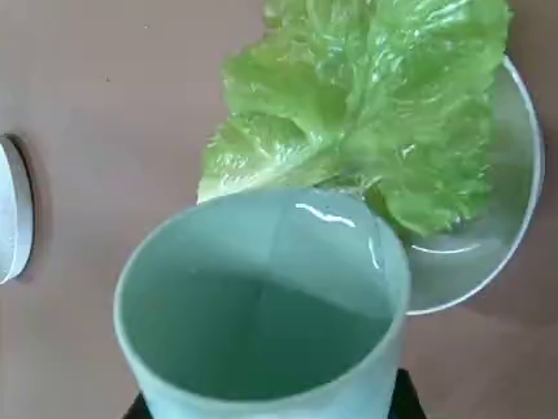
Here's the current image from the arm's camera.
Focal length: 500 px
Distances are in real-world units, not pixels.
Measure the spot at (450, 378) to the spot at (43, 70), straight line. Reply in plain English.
Straight-line distance, the spot at (450, 378) to the spot at (43, 70): 19.1 inches.
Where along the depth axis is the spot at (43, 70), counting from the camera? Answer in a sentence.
The spot at (43, 70) lies at roughly 20.6 inches from the camera.
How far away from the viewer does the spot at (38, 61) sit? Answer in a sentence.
Relative to the camera, the spot at (38, 61) sits at a depth of 20.8 inches.
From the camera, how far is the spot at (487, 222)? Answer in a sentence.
Along the camera's viewing axis, the spot at (487, 222) is 6.9 inches out.
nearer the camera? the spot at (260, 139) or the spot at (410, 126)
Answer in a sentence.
Of the two, the spot at (260, 139) and the spot at (410, 126), the one nearest the camera is the spot at (410, 126).
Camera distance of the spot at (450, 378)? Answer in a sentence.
By my estimate, the spot at (450, 378) is 9.2 inches from the camera.
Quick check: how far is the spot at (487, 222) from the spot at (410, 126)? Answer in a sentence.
The Euclidean distance from the spot at (487, 222) to the spot at (410, 126) measures 1.7 inches.
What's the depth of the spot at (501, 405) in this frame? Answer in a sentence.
By my estimate, the spot at (501, 405) is 8.5 inches from the camera.
